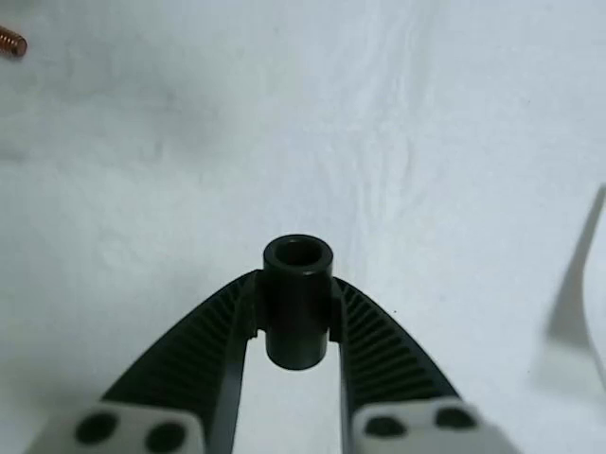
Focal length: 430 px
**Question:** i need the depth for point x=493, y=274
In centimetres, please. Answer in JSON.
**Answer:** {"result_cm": 22.2}

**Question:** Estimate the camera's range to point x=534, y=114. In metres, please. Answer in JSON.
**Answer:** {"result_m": 0.199}

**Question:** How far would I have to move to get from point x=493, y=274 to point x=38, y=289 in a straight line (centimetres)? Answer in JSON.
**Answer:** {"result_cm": 23.5}

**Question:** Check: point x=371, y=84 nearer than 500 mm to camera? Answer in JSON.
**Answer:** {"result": true}

